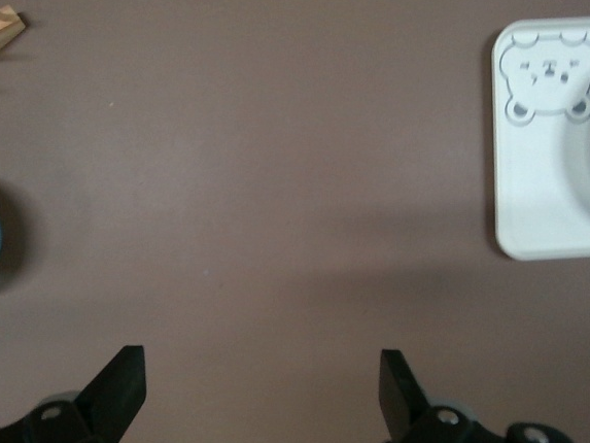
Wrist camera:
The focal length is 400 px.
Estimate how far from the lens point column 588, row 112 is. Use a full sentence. The distance from the camera to point column 588, row 112 is 46.4 centimetres.
